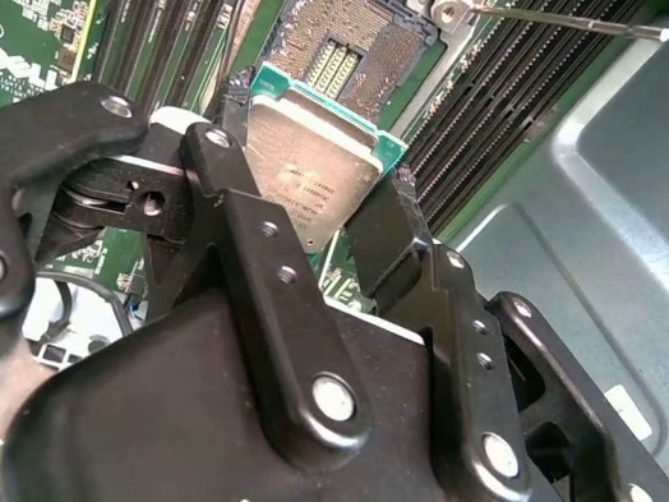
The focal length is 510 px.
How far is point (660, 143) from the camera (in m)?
0.16
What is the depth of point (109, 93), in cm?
9.2
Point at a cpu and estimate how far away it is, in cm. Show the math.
Position in the image: (310, 166)
Edge pixels: (250, 107), (361, 201)
Size in the image = √((361 − 250)² + (201 − 107)²) = 145 px
Real size ≈ 3.8 cm
Distance from the camera = focal length × real size / size in the image = 510 × 3.8 / 145 = 13.4 cm
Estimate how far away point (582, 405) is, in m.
0.09
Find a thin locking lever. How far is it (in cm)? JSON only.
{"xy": [558, 23], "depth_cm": 13.2}
